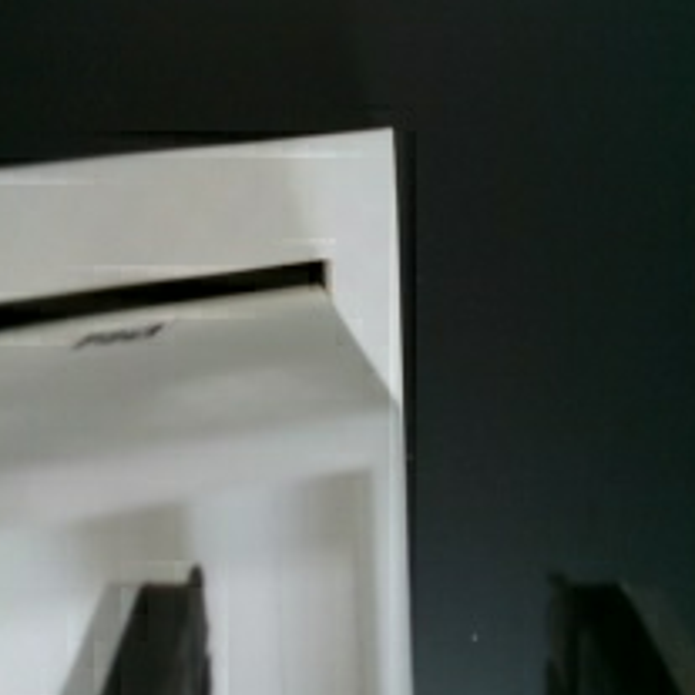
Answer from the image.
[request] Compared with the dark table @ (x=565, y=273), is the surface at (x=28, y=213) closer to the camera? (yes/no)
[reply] Yes.
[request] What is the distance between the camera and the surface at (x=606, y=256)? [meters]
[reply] 0.199
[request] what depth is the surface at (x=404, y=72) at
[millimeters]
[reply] 184
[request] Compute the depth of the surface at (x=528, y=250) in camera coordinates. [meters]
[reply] 0.195
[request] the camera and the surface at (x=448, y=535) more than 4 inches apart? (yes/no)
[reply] Yes.
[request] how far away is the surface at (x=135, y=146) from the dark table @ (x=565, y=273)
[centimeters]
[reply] 15.4
